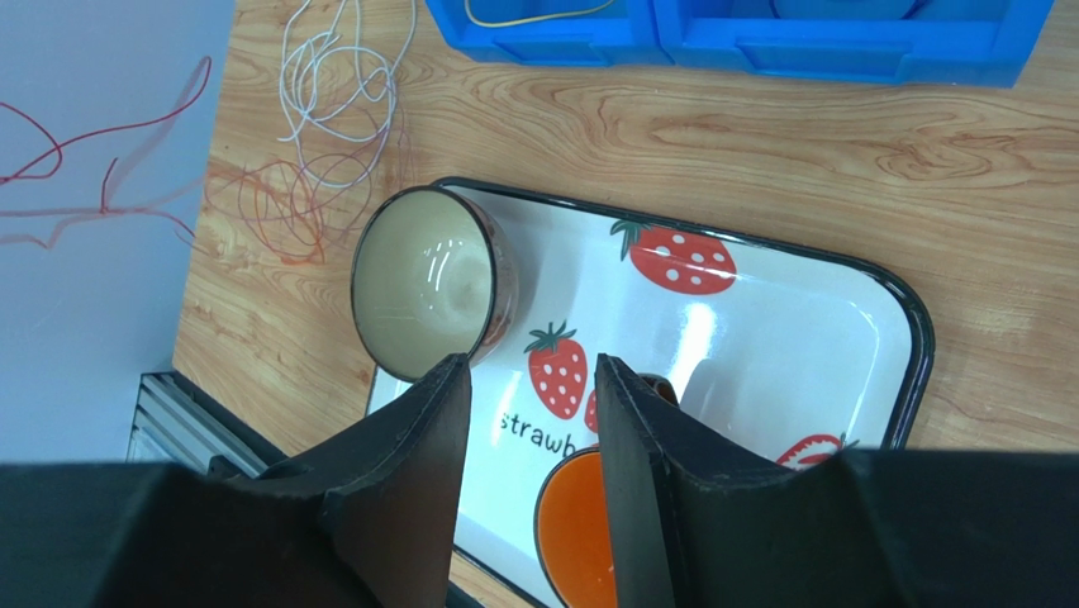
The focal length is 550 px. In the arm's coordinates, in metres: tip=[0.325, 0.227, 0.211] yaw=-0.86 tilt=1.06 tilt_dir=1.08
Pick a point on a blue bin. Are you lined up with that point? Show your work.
Blue bin: pixel (960, 43)
Spot straight below the gripper: (719, 349)
Error right in the image ~ 0.112 m
Error up in the image ~ 0.124 m
Image right, in the arm's axes = (cos(yaw), sin(yaw)) = (cos(-0.86), sin(-0.86)) = (0.652, -0.758)
Image up, in the arm's axes = (-sin(yaw), cos(yaw)) = (0.758, 0.652)
Move = error right * image right + error up * image up = 0.112 * (0.652, -0.758) + 0.124 * (0.758, 0.652) = (0.167, -0.004) m
Goal = tip + move = (0.325, 0.227) + (0.167, -0.004) = (0.492, 0.223) m
Distance to move = sqrt(0.167**2 + (-0.004)**2) = 0.167 m
Lined up (within 0.02 m)? 0.167 >= 0.02, so no
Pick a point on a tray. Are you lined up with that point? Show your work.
Tray: pixel (784, 341)
Spot straight below the gripper: (719, 349)
Error right in the image ~ 0.035 m
Error up in the image ~ 0.005 m
Image right, in the arm's axes = (cos(yaw), sin(yaw)) = (cos(-0.86), sin(-0.86)) = (0.652, -0.758)
Image up, in the arm's axes = (-sin(yaw), cos(yaw)) = (0.758, 0.652)
Move = error right * image right + error up * image up = 0.035 * (0.652, -0.758) + 0.005 * (0.758, 0.652) = (0.027, -0.023) m
Goal = tip + move = (0.325, 0.227) + (0.027, -0.023) = (0.352, 0.204) m
Distance to move = sqrt(0.027**2 + (-0.023)**2) = 0.035 m
Lined up (within 0.02 m)? 0.035 >= 0.02, so no
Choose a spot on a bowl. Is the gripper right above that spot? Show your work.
Bowl: pixel (432, 262)
Spot straight below the gripper: (719, 349)
Error right in the image ~ -0.202 m
Error up in the image ~ 0.064 m
Image right, in the arm's axes = (cos(yaw), sin(yaw)) = (cos(-0.86), sin(-0.86)) = (0.652, -0.758)
Image up, in the arm's axes = (-sin(yaw), cos(yaw)) = (0.758, 0.652)
Move = error right * image right + error up * image up = -0.202 * (0.652, -0.758) + 0.064 * (0.758, 0.652) = (-0.083, 0.195) m
Goal = tip + move = (0.325, 0.227) + (-0.083, 0.195) = (0.242, 0.422) m
Distance to move = sqrt((-0.083)**2 + 0.195**2) = 0.212 m
Lined up (within 0.02 m)? 0.212 >= 0.02, so no
